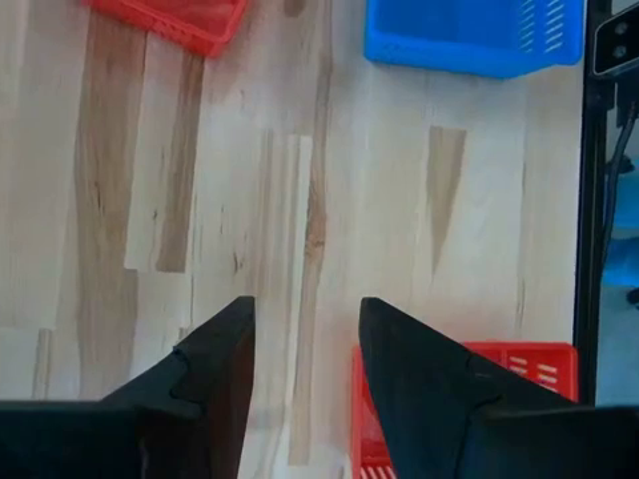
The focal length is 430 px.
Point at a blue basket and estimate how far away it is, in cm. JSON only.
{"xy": [475, 33], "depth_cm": 35.7}
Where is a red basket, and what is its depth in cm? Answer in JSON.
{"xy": [197, 35], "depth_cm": 28.7}
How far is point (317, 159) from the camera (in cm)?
33.9
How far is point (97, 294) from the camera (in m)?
0.32
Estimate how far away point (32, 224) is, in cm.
31.3
